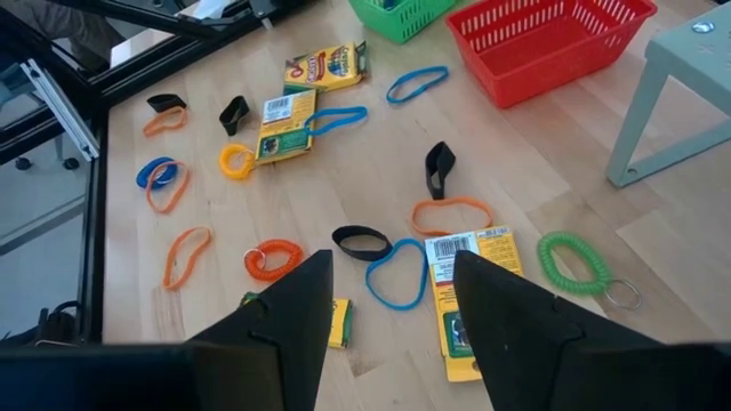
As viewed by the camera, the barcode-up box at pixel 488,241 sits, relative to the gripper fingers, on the right.
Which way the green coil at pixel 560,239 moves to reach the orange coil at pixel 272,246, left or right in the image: left.
